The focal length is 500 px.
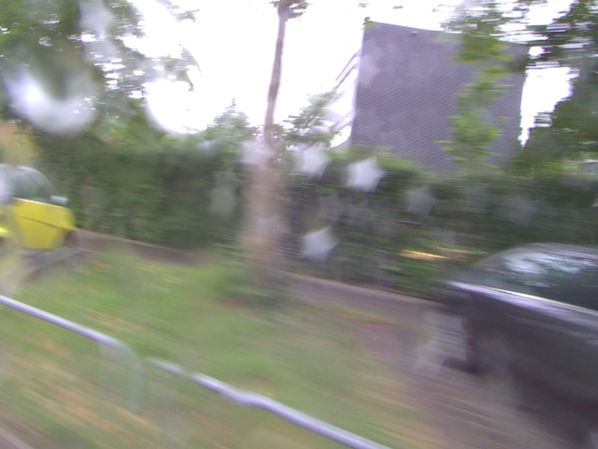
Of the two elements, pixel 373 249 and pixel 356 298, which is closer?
pixel 356 298

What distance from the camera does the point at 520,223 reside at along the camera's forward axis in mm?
7950

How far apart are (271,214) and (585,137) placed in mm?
3947

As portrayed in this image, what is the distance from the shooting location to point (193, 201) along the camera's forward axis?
11.1 metres

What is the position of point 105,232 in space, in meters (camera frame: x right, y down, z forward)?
(-5.00, 0.20, 12.64)

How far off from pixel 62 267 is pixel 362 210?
5.25 meters

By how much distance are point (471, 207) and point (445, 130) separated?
23719 millimetres

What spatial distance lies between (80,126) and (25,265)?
8631mm

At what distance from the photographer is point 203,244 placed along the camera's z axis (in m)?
11.1

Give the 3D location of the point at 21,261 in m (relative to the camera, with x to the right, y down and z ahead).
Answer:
(-3.87, 0.50, 6.80)

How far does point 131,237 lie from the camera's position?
12.2 metres

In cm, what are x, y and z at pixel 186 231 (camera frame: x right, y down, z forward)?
(-255, 16, 1116)

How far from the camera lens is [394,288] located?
9.75 meters

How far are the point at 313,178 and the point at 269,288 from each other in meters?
3.93

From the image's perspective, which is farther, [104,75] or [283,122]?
[104,75]

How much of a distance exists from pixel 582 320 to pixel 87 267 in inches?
270

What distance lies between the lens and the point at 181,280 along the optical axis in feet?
24.2

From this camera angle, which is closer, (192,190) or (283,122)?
(283,122)

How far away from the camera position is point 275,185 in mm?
6172

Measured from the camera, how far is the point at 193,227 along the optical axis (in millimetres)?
11138

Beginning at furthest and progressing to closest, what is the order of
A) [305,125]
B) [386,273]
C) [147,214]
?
[305,125] → [147,214] → [386,273]

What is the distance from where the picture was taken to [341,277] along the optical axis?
935cm

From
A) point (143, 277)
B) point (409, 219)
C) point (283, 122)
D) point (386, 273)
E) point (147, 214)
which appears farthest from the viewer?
point (147, 214)
